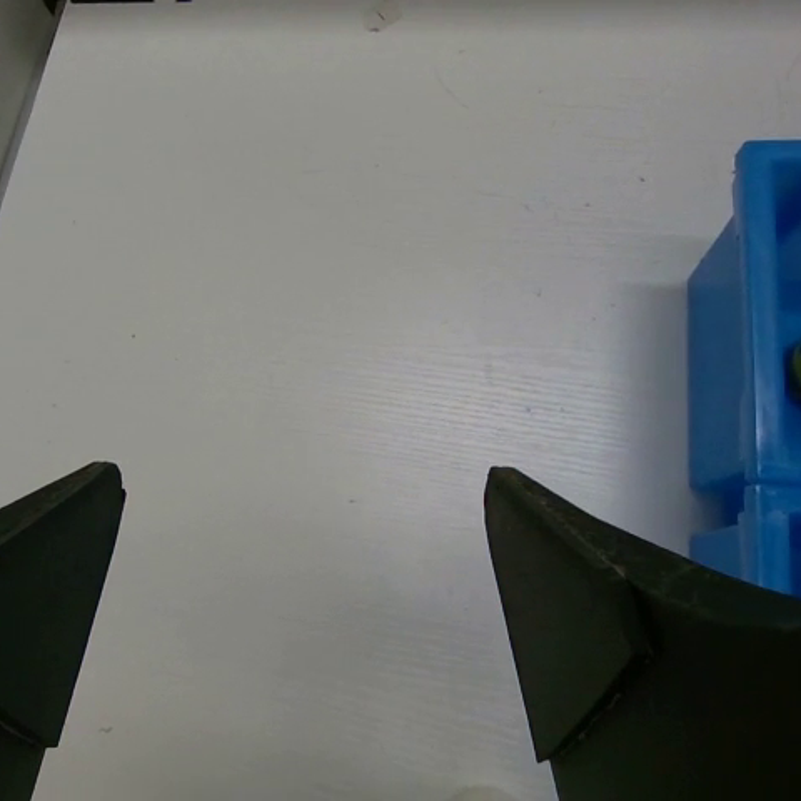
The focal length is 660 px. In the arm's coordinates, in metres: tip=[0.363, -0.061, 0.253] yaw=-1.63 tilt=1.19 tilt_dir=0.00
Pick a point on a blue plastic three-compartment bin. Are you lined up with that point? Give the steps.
Blue plastic three-compartment bin: at (771, 458)
Spot straight below the gripper: (376, 558)
Offset right in the picture ≈ 0.163 m
Offset up in the picture ≈ 0.029 m
Picture right, in the arm's axes = (cos(yaw), sin(yaw)) = (cos(-1.63), sin(-1.63)) = (-0.059, -0.998)
Picture up, in the arm's axes = (-sin(yaw), cos(yaw)) = (0.998, -0.059)
Move = offset right × picture right + offset up × picture up = 0.163 × (-0.059, -0.998) + 0.029 × (0.998, -0.059) = (0.019, -0.164) m
Target = tip + move = (0.363, -0.061) + (0.019, -0.164) = (0.382, -0.225) m
Distance to move = √(0.019² + (-0.164)²) = 0.165 m
Lined up (within 0.02 m)? 0.165 ≥ 0.02, so no
